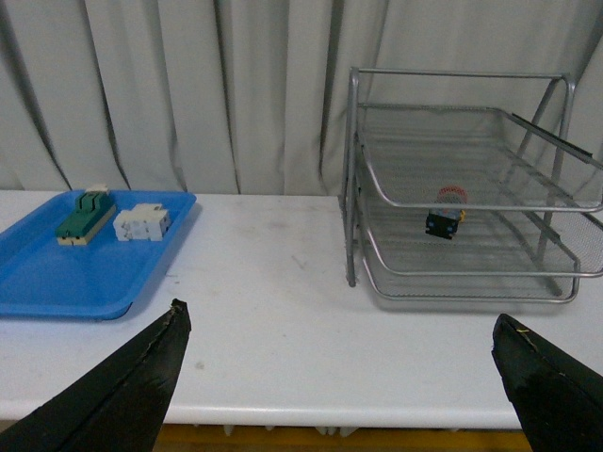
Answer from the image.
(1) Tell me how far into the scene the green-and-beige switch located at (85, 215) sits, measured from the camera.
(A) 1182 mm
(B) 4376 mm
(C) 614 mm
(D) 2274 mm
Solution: C
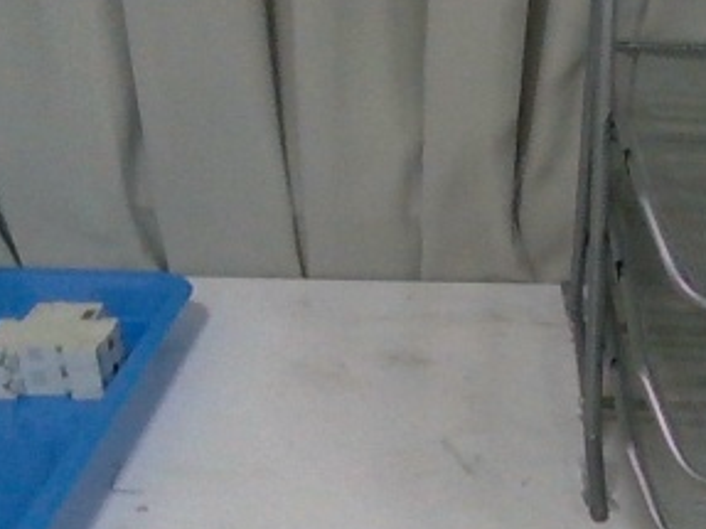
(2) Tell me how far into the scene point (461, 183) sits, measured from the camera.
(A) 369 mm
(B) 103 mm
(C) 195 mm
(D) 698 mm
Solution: D
